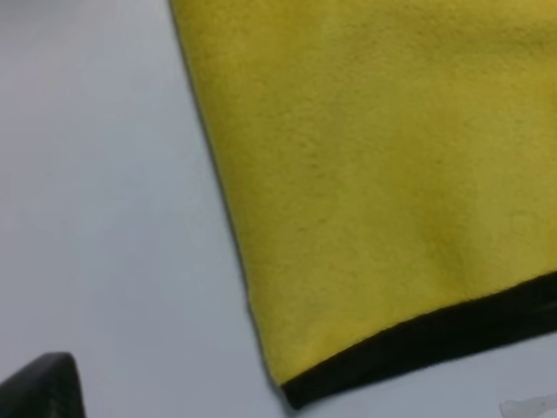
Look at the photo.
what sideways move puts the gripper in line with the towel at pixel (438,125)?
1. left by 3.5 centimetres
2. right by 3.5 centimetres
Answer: 2. right by 3.5 centimetres
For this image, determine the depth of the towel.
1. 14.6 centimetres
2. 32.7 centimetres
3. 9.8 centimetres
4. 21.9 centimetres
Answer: 4. 21.9 centimetres
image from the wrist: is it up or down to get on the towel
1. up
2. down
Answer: 1. up
